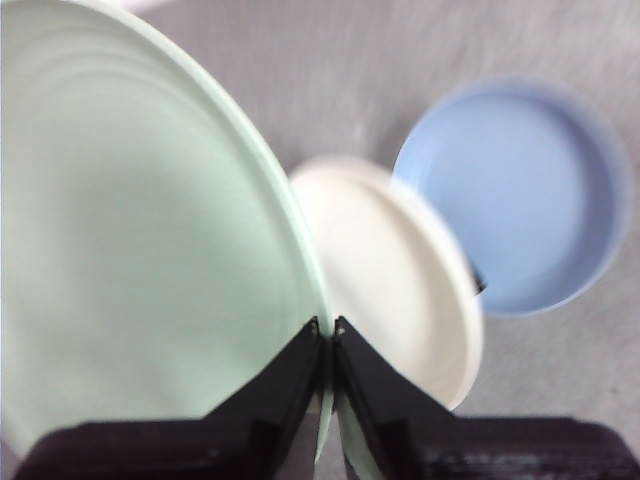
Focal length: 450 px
(1) Would pixel (16,261) be more than 400 millimeters from the camera in this shot? Answer yes or no.
Solution: No.
(2) What's the depth to pixel (483,146) (mm)? Number only.
Solution: 396
(3) how far away is pixel (152,408) from the camera in this shot
I need it in mm. Number only.
Solution: 180
(4) Is pixel (181,161) nearer to the camera than pixel (427,267), or the other way round?
Solution: pixel (181,161)
(5) Is the gap between the camera and pixel (154,174) smaller than 300 millimeters? Answer yes or no.
Solution: Yes.
(6) Need depth of pixel (529,166) from the camera. I need it in mm. Number only.
Solution: 381
